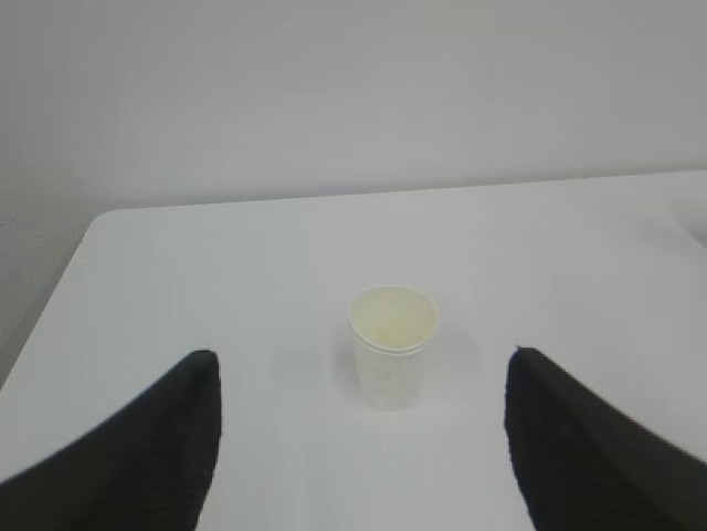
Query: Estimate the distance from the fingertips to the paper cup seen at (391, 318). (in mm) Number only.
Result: 355
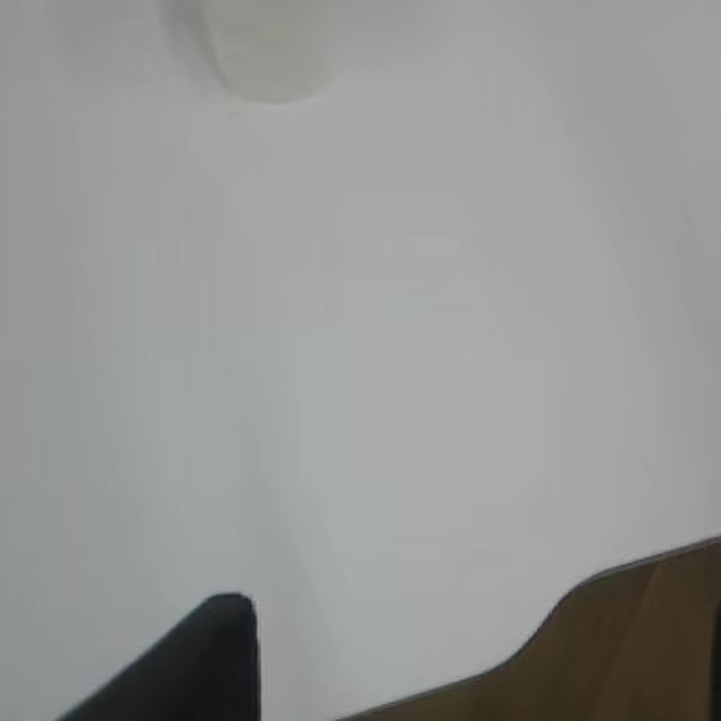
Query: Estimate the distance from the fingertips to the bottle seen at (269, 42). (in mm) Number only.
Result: 369
